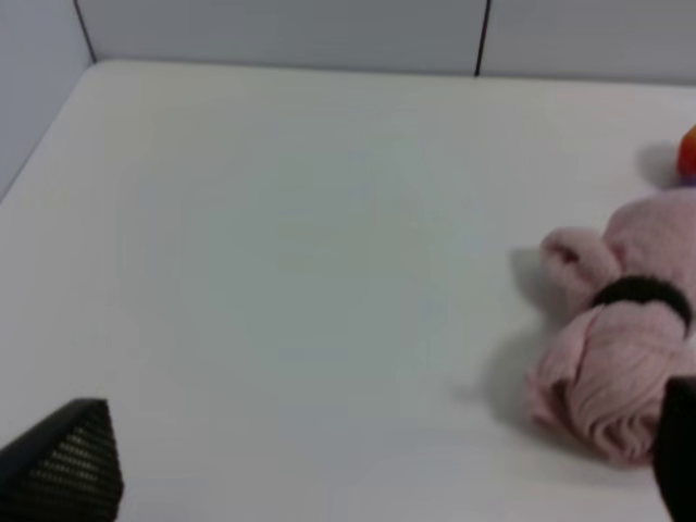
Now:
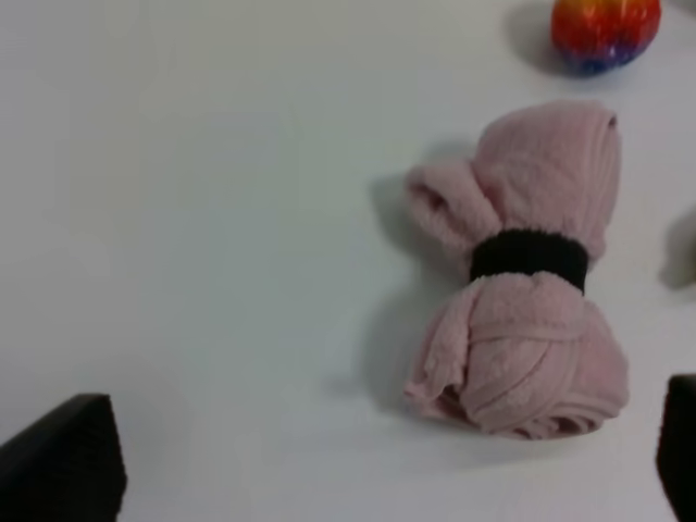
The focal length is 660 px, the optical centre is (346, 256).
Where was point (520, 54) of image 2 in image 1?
[649, 180]
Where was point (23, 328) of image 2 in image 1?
[231, 301]
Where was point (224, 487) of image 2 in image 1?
[363, 435]
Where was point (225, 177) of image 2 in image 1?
[395, 228]
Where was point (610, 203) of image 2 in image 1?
out of view
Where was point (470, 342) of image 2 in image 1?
[585, 348]
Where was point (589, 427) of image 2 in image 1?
hidden
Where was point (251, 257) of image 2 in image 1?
[407, 283]
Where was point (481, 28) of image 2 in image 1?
[616, 159]
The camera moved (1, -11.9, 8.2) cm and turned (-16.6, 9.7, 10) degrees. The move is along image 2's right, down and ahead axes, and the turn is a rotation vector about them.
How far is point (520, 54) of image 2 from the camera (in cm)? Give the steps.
Same point in image 1: (649, 180)
Lens distortion: small
Corrected for the turn = (649, 180) rotated by (16.6, -9.7, -10) degrees = (508, -60)
Shift in y = -60 - 54 = -114 px
Pixels from centre = -60 - 256 = -316 px
Depth = (focal length · move down - pixels from centre · move ahead) / shift = (660 · (-11.9) - (-316) · 8.2) / (-114) = (-7854 - (-2591.2)) / (-114) = -5262.8 / (-114) = 46.2 cm
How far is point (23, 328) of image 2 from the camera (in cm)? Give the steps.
Same point in image 1: (231, 301)
Lens distortion: small
Corrected for the turn = (231, 301) rotated by (16.6, -9.7, -10) degrees = (101, 137)
Shift in y = 137 - 328 = -191 px
Pixels from centre = 137 - 256 = -119 px
Depth = (focal length · move down - pixels from centre · move ahead) / shift = (660 · (-11.9) - (-119) · 8.2) / (-191) = (-7854 - (-975.8)) / (-191) = -6878.2 / (-191) = 36.0 cm
